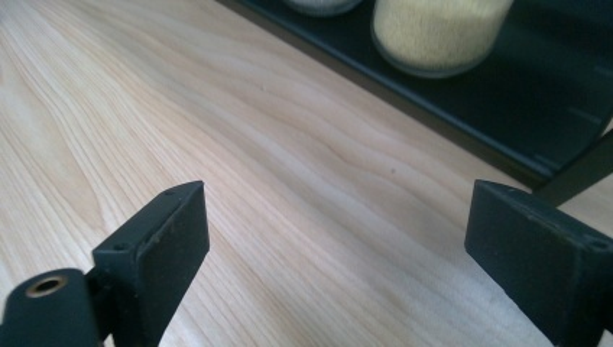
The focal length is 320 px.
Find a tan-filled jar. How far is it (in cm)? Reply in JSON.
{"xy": [435, 35], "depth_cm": 14.2}
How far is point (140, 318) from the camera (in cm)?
6.0
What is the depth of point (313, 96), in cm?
18.2
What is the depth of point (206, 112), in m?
0.18
